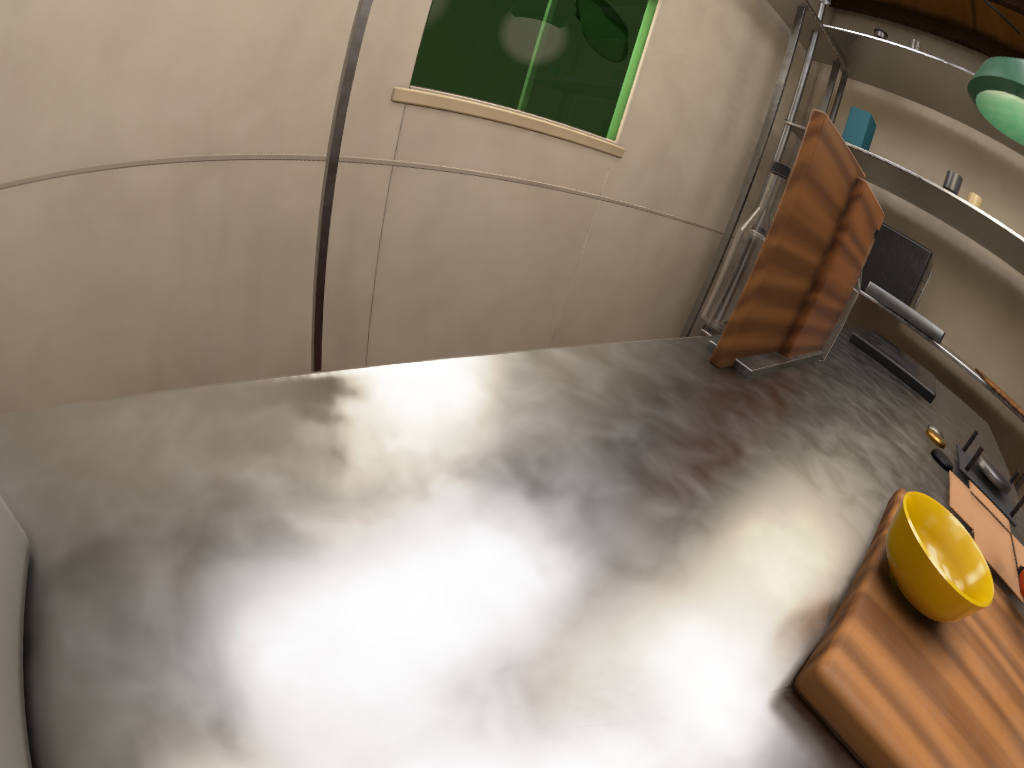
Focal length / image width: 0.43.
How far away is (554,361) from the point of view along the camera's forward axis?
0.428m

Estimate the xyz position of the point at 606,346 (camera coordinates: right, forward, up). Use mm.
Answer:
(108, 492, 43)

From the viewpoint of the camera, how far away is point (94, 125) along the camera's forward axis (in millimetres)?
614

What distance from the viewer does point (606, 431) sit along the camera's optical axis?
351 mm

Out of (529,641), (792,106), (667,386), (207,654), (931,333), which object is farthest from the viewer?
(792,106)

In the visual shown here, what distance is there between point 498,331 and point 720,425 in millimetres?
1495

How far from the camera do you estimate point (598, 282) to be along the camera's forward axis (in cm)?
201.0

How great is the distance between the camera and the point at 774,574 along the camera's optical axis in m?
0.253

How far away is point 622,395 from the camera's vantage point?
0.407 meters

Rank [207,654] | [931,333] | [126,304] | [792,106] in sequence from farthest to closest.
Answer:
[792,106], [931,333], [126,304], [207,654]

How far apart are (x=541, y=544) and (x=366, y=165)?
1266mm

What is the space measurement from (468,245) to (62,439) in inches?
57.37

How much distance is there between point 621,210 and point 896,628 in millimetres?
1895

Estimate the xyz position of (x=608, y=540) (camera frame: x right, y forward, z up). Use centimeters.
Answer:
(5.9, 25.3, -9.6)

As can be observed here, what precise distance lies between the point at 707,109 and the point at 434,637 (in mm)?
2315

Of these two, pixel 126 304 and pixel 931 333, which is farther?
pixel 931 333

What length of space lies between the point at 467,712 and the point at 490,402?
0.759 ft

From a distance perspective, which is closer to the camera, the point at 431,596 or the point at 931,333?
the point at 431,596

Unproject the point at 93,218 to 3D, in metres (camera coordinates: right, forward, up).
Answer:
(-1.150, 0.748, 0.455)

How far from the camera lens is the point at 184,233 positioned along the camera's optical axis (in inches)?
37.48

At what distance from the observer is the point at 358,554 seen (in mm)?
203

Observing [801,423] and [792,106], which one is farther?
[792,106]

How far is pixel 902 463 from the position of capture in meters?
0.467
